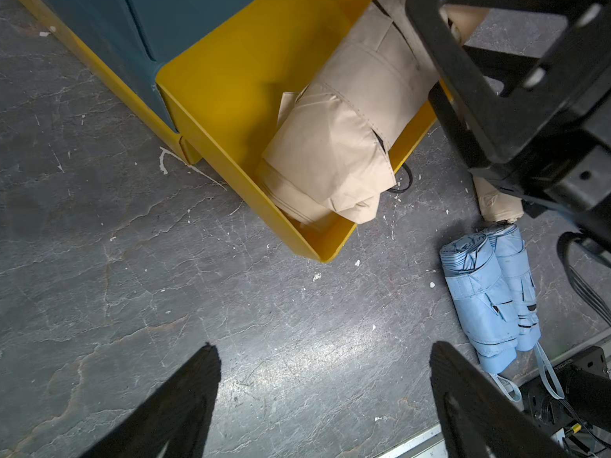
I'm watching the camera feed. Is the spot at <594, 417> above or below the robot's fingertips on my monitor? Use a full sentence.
The spot at <594, 417> appears below the robot's fingertips in the image.
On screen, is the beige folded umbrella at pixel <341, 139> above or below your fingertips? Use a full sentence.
In the image, the beige folded umbrella at pixel <341, 139> is above the fingertips.
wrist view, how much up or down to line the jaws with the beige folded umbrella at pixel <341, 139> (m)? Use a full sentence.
In tool coordinates, the vertical delta from the gripper's pointing axis to the beige folded umbrella at pixel <341, 139> is 0.056 m up.
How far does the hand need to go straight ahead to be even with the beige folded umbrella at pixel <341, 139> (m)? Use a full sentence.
In the pointing direction, the distance still to close between the jaws and the beige folded umbrella at pixel <341, 139> is 0.088 m.
